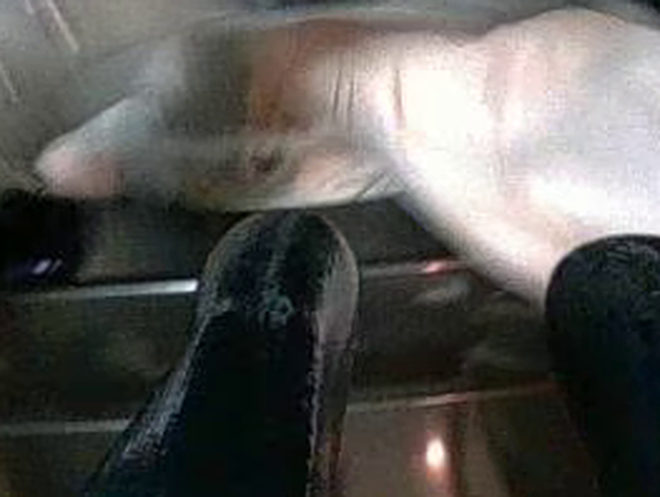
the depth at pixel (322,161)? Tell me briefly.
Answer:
The camera is 36.3cm from pixel (322,161).
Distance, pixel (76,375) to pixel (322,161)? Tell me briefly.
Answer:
Close to 11.6cm.
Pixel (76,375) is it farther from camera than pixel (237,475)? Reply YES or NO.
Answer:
YES
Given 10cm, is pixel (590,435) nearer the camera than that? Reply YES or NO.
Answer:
YES
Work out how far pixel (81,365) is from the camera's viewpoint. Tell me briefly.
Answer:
It's roughly 36.3cm from the lens.
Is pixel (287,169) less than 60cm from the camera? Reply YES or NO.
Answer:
YES
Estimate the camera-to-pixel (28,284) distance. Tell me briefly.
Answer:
Depth: 34.4cm.
